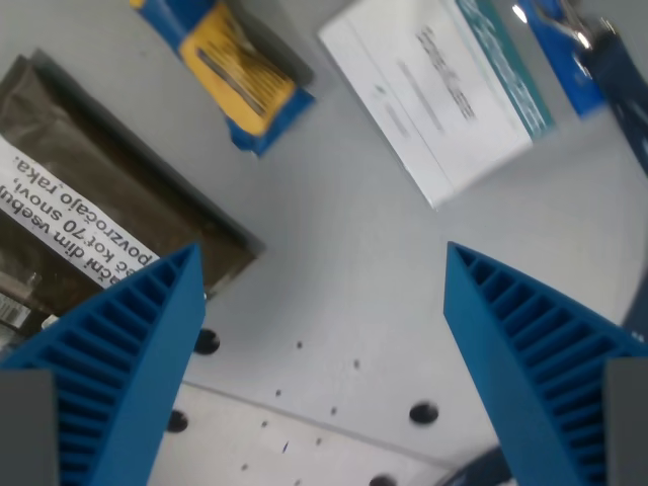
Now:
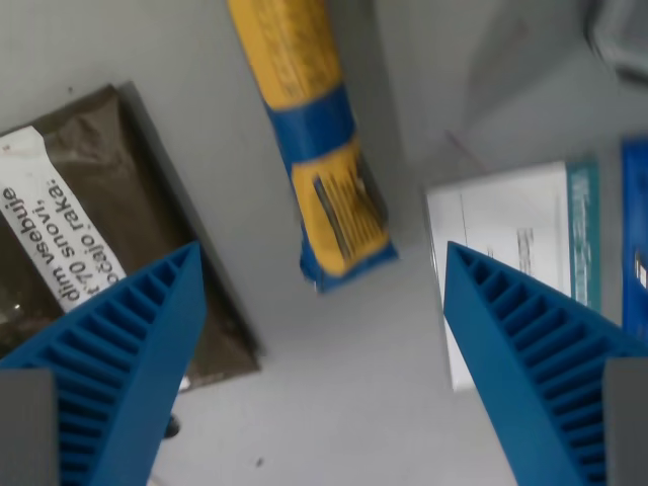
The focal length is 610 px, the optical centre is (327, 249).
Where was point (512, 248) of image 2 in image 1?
[418, 51]
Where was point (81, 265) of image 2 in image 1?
[72, 223]
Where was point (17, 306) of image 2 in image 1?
[34, 274]
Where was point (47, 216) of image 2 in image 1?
[26, 190]
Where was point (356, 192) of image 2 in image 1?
[241, 51]
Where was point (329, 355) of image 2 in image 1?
[310, 222]
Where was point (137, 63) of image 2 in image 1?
[34, 29]
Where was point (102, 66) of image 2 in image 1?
[10, 45]
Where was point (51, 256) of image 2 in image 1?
[46, 225]
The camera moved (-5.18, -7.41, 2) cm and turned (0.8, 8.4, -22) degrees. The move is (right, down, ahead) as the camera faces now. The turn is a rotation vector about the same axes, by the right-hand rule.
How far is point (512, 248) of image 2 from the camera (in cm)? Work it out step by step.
Match in image 1: (418, 51)
Lens distortion: small
Corrected for the turn = (418, 51) rotated by (-0.8, -8.4, 22) degrees = (394, 94)
Shift in y = 94 - 248 = -154 px
Pixels from centre = 94 - 249 = -155 px
Depth = (focal length * move down - pixels from centre * move ahead) / shift = (610 * (-7.41) - (-155) * 2) / (-154) = (-4520.1 - (-310)) / (-154) = -4210.1 / (-154) = 27.3 cm
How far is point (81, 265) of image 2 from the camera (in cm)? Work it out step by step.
Match in image 1: (72, 223)
Lens distortion: small
Corrected for the turn = (72, 223) rotated by (-0.8, -8.4, 22) degrees = (-8, 112)
Shift in y = 112 - 265 = -153 px
Pixels from centre = 112 - 249 = -137 px
Depth = (focal length * move down - pixels from centre * move ahead) / shift = (610 * (-7.41) - (-137) * 2) / (-153) = (-4520.1 - (-274)) / (-153) = -4246.1 / (-153) = 27.8 cm
